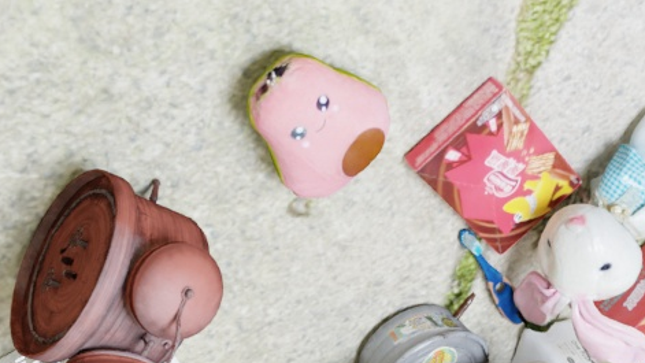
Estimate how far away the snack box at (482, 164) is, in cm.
94.3
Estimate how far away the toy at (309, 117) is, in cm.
81.4
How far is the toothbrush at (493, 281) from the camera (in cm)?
101.8
